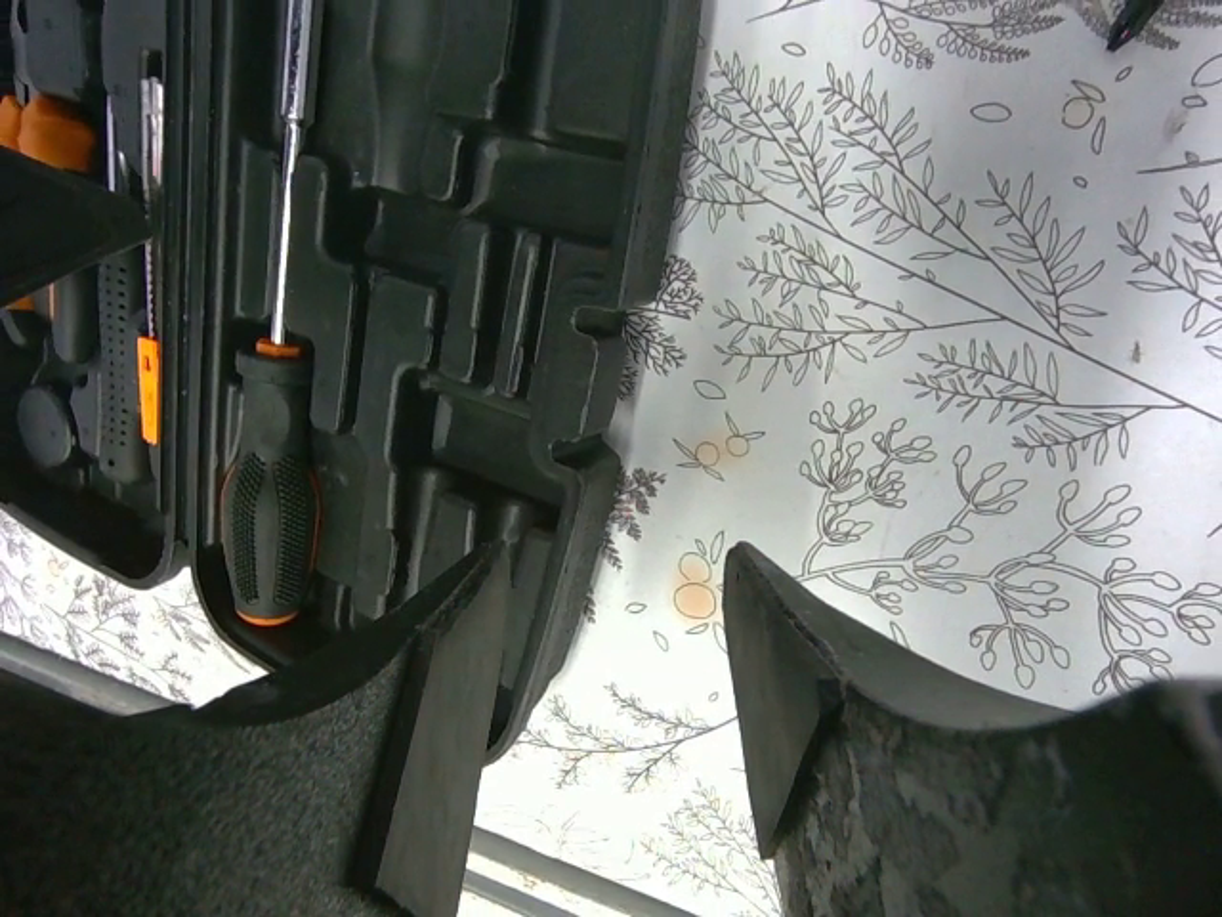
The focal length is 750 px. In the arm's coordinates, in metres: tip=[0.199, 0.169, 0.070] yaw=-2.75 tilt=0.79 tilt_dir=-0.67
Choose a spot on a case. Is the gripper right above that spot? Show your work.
Case: at (485, 186)
Going straight down, the gripper lands at: (721, 492)
Offset right in the image ≈ -0.062 m
Offset up in the image ≈ 0.082 m
Image right, in the arm's axes = (cos(yaw), sin(yaw)) = (cos(-2.75), sin(-2.75)) = (-0.924, -0.382)
Image up, in the arm's axes = (-sin(yaw), cos(yaw)) = (0.382, -0.924)
Move = offset right × image right + offset up × image up = -0.062 × (-0.924, -0.382) + 0.082 × (0.382, -0.924) = (0.089, -0.052) m
New position = tip + move = (0.199, 0.169) + (0.089, -0.052) = (0.288, 0.117) m
Length of the move = √(0.089² + (-0.052)²) = 0.103 m
Lined up (within 0.02 m)? 0.103 ≥ 0.02, so no
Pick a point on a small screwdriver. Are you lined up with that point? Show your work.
Small screwdriver: at (270, 491)
Going straight down, the gripper lands at: (721, 492)
Offset right in the image ≈ -0.138 m
Offset up in the image ≈ -0.007 m
Image right, in the arm's axes = (cos(yaw), sin(yaw)) = (cos(-2.75), sin(-2.75)) = (-0.924, -0.382)
Image up, in the arm's axes = (-sin(yaw), cos(yaw)) = (0.382, -0.924)
Move = offset right × image right + offset up × image up = -0.138 × (-0.924, -0.382) + (-0.007) × (0.382, -0.924) = (0.125, 0.059) m
New position = tip + move = (0.199, 0.169) + (0.125, 0.059) = (0.324, 0.228) m
Length of the move = √(0.125² + 0.059²) = 0.138 m
Lined up (within 0.02 m)? 0.138 ≥ 0.02, so no
